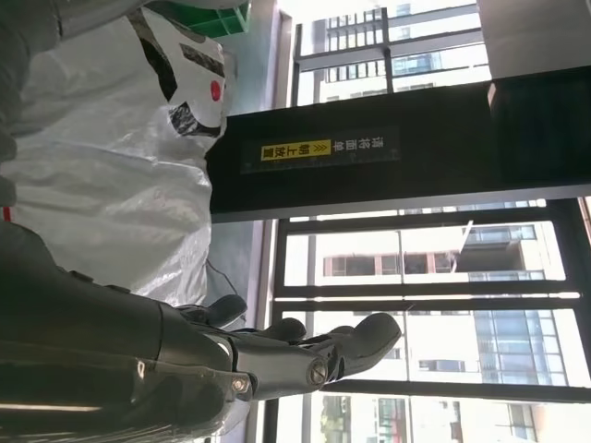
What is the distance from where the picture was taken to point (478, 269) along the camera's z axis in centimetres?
275.4

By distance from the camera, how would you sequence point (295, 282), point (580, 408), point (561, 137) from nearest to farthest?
point (561, 137)
point (580, 408)
point (295, 282)

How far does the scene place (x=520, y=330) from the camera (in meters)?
2.505

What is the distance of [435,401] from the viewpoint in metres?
2.495

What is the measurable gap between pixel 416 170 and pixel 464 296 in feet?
8.282

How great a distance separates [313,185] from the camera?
487 millimetres

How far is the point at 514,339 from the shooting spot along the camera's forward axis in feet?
8.190

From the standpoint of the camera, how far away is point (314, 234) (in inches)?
125.64

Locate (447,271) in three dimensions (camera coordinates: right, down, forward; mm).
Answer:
(1074, 357, 2818)

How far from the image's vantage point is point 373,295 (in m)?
2.910

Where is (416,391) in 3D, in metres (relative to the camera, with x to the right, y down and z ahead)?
(0.781, 1.097, 2.542)

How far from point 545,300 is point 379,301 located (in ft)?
3.440

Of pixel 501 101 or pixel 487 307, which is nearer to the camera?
pixel 501 101

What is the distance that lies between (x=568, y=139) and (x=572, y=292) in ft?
8.349

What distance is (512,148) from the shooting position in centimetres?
44.0

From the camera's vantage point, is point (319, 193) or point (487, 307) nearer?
point (319, 193)

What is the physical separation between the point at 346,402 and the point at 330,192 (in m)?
2.550
